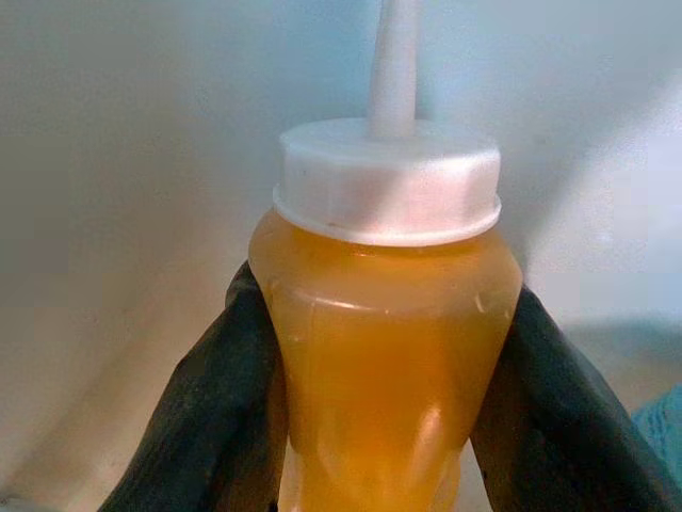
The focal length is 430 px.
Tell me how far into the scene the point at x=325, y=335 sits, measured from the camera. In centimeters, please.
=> 6
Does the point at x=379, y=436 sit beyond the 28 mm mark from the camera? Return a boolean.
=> true
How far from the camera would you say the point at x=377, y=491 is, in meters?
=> 0.07
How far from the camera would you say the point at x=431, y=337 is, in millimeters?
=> 60
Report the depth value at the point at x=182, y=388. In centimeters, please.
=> 6
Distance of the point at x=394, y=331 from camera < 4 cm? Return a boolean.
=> false
